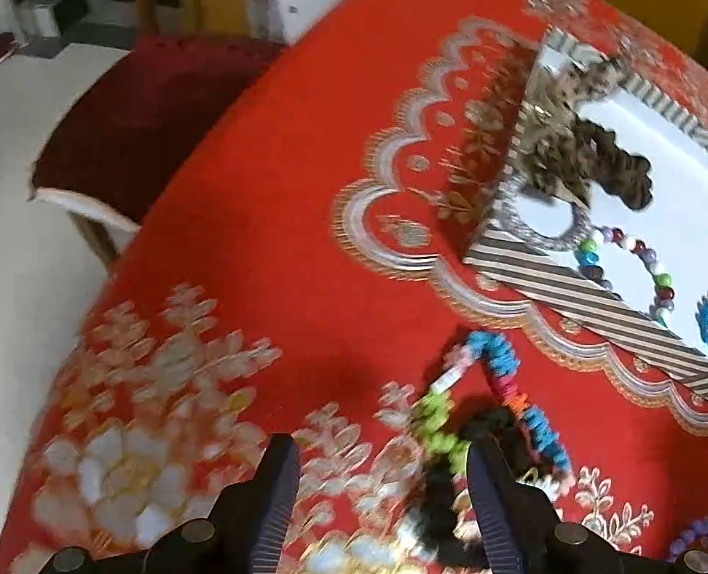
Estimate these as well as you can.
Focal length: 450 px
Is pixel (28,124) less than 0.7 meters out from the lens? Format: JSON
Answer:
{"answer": false}
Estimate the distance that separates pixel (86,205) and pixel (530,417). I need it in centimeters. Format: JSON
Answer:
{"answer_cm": 63.9}
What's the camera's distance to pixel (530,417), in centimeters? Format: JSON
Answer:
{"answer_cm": 18.1}
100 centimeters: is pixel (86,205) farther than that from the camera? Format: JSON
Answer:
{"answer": false}
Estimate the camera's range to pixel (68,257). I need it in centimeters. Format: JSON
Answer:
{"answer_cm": 98.4}
